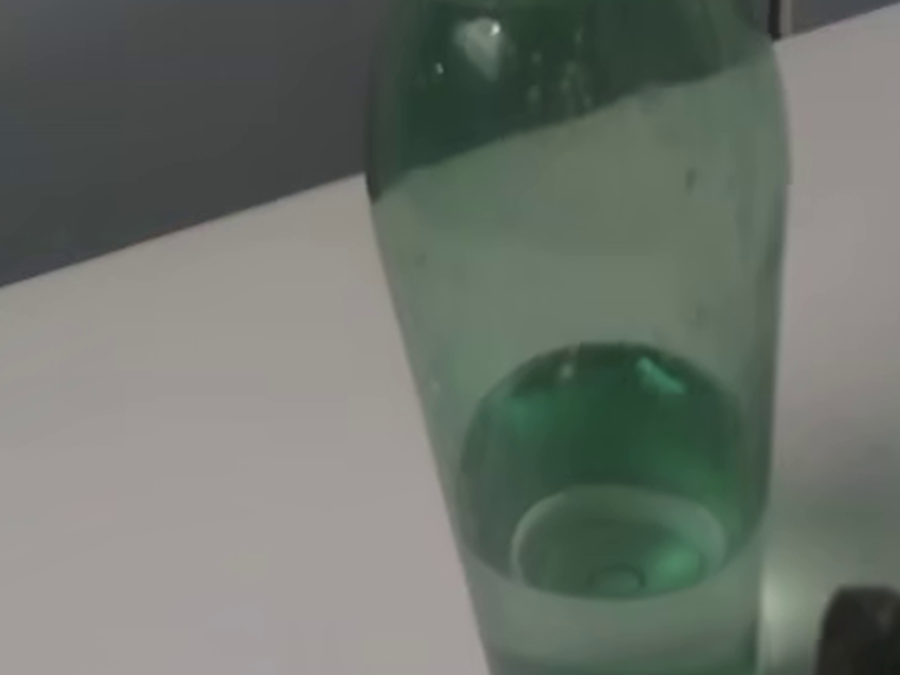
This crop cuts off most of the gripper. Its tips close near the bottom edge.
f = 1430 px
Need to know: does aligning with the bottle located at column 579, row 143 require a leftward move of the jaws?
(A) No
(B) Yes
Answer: A
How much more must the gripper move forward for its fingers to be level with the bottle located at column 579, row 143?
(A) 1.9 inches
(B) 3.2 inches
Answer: B
